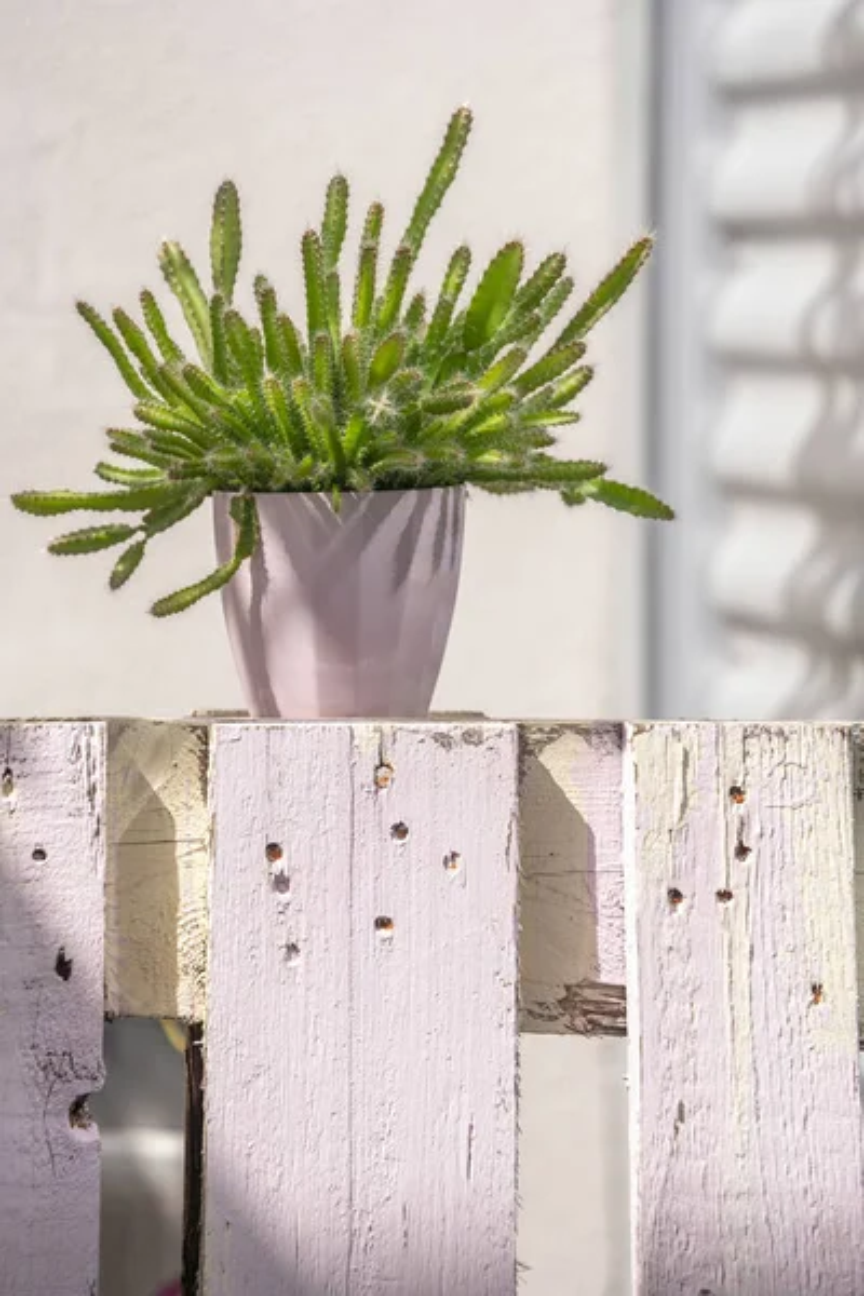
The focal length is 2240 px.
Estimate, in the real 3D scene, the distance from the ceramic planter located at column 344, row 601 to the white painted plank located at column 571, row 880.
5.1 in

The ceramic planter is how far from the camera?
28.6 in

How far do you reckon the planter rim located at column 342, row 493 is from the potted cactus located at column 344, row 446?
0.8 in

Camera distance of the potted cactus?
28.1 in

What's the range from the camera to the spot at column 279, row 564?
28.8 in

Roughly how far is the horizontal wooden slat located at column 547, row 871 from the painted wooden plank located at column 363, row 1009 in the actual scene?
2.6 in

